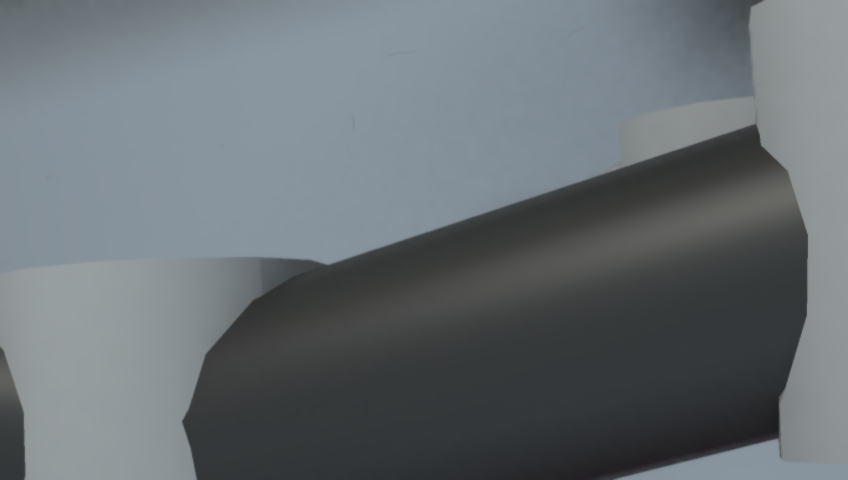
**Question:** Is the spot at pixel (624,37) less than 1000 mm out from the lens?
Options: Yes | No
**Answer:** Yes

**Question:** What's the z-distance of the spot at pixel (326,371) from the camera?
Options: 142 mm | 459 mm | 256 mm
**Answer:** 459 mm

**Question:** The spot at pixel (807,299) is how far from the camera?
Options: 404 mm | 206 mm
**Answer:** 404 mm

**Question:** Work out how far the spot at pixel (624,37) is from the spot at pixel (535,116).
Options: 28 mm | 242 mm | 58 mm | 118 mm
**Answer:** 58 mm

